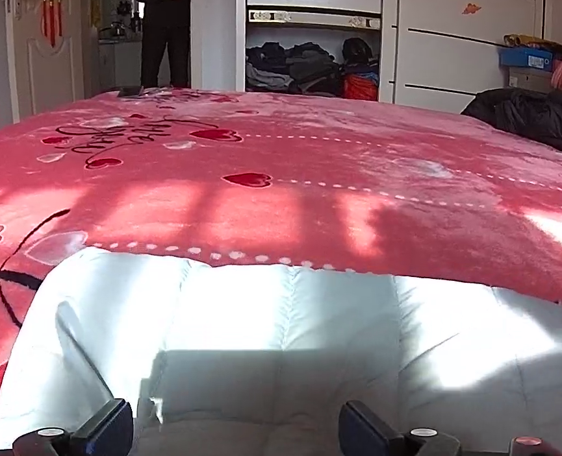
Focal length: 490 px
Prompt: How far away does point (30,167) sit from the point where this was shot? Answer in a sentence.
Response: From the lens, point (30,167) is about 54.9 cm away.

Prompt: Report the depth value at point (52,124). Answer in a sentence.
Response: Point (52,124) sits 79.5 cm from the camera.

Prompt: Please tell me the depth of point (434,48) as seen from the camera. Answer in a sentence.
Response: The depth of point (434,48) is 218.5 cm.

Prompt: How far away does point (183,137) sit from the point where this was shot? Answer in a sentence.
Response: Seen from the camera, point (183,137) lies at a depth of 69.7 cm.

